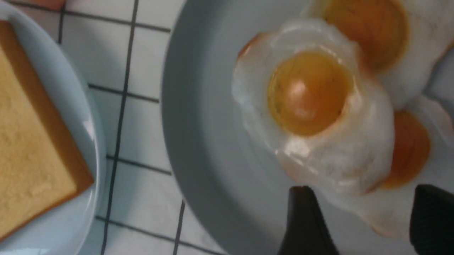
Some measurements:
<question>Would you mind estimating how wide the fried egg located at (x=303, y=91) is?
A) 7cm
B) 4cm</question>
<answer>A</answer>
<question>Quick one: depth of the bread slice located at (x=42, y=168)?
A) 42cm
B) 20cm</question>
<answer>B</answer>
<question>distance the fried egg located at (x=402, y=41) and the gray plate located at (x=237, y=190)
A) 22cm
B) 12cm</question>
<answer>B</answer>
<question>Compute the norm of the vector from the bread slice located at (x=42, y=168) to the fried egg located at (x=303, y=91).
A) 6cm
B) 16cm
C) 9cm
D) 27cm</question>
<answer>B</answer>
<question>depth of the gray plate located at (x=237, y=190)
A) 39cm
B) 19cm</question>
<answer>B</answer>
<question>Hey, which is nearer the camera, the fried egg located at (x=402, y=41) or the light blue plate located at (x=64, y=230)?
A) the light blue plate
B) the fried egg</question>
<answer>B</answer>
